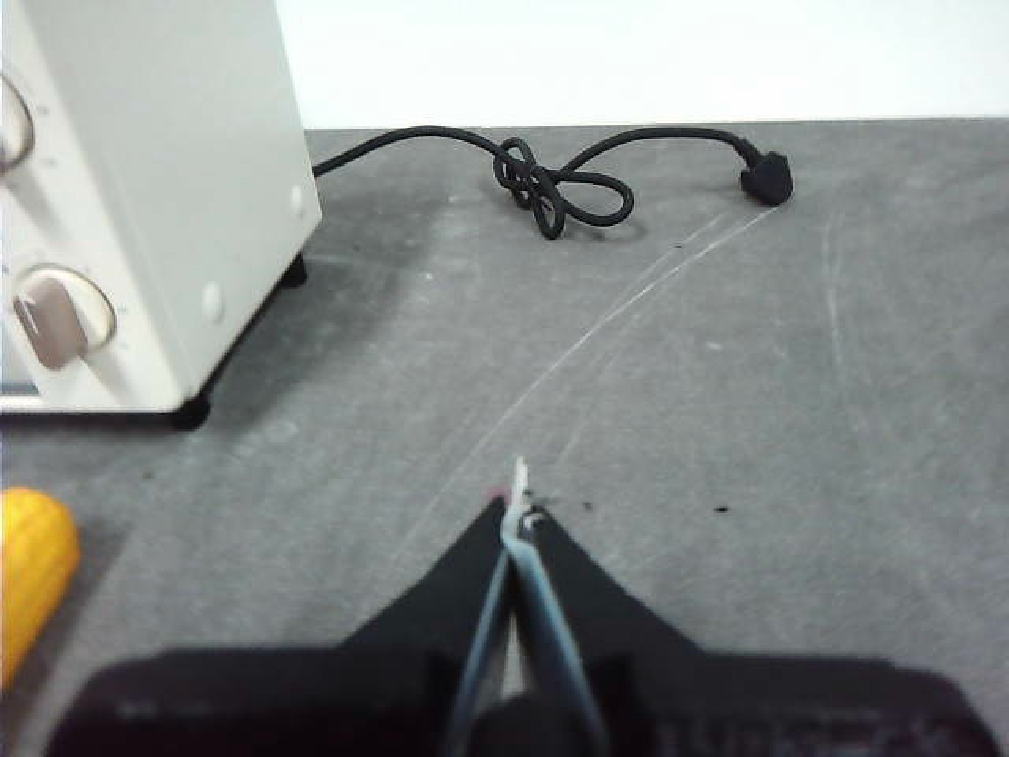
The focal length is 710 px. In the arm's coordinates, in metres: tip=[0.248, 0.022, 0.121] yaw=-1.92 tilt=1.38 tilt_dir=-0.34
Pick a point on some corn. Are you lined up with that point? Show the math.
Corn: at (33, 571)
Where the gripper would land if it went straight down: below the picture
Gap right in the picture ≈ -0.167 m
Gap up in the picture ≈ 0.069 m
Picture right, in the arm's axes = (cos(yaw), sin(yaw)) = (cos(-1.92), sin(-1.92)) = (-0.342, -0.940)
Picture up, in the arm's axes = (-sin(yaw), cos(yaw)) = (0.940, -0.342)
Move = gap right × picture right + gap up × picture up = -0.167 × (-0.342, -0.940) + 0.069 × (0.940, -0.342) = (0.122, 0.133) m
Goal = tip + move = (0.248, 0.022) + (0.122, 0.133) = (0.370, 0.155) m
Length of the move = √(0.122² + 0.133²) = 0.180 m
Lined up (within 0.02 m)? 0.180 ≥ 0.02, so no
